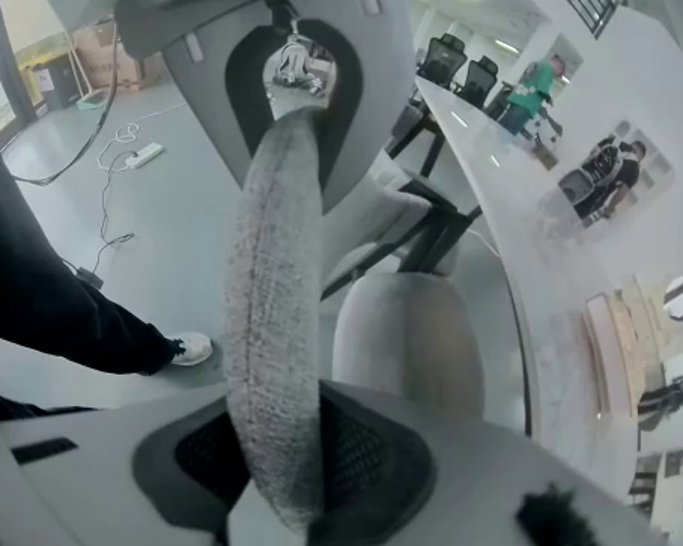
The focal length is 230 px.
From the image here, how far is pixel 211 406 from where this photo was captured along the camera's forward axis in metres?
0.06

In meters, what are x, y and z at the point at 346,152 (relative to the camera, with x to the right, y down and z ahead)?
(0.004, -0.054, 0.095)

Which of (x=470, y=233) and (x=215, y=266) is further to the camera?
(x=470, y=233)

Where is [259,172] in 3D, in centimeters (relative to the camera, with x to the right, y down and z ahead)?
(-3.4, -4.4, 8.8)

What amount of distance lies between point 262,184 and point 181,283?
0.90m

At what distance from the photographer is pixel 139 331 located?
0.47 metres

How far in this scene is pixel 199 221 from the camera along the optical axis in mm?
880

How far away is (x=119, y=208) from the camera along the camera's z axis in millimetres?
732

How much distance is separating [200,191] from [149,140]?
0.62 m

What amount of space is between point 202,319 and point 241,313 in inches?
33.47

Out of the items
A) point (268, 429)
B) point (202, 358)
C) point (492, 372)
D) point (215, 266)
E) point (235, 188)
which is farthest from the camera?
point (492, 372)

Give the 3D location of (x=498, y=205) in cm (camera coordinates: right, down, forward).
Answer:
(21.8, -8.9, 28.4)

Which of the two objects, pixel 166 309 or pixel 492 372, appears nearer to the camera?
pixel 166 309

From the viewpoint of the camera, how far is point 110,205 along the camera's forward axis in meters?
0.72

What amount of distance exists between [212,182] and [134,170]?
47.8 cm

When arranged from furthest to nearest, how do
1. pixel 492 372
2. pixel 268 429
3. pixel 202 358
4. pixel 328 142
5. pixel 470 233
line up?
pixel 470 233 → pixel 492 372 → pixel 202 358 → pixel 328 142 → pixel 268 429

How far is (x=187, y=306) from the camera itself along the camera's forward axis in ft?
2.40

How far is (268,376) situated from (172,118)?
1.91 m

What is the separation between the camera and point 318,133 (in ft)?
0.30

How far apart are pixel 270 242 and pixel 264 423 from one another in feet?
0.20

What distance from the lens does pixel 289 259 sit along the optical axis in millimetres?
78

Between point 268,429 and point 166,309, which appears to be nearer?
point 268,429

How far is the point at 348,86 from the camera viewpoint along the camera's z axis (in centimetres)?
7.8
